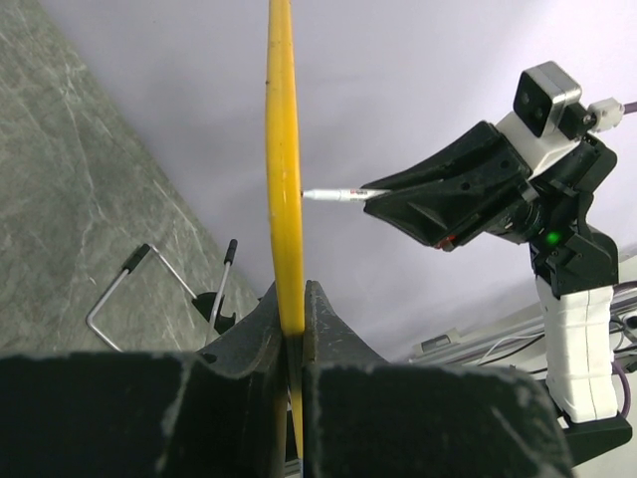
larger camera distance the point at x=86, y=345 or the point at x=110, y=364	The point at x=86, y=345
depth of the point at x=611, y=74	23.5 inches
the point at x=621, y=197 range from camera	27.4 inches
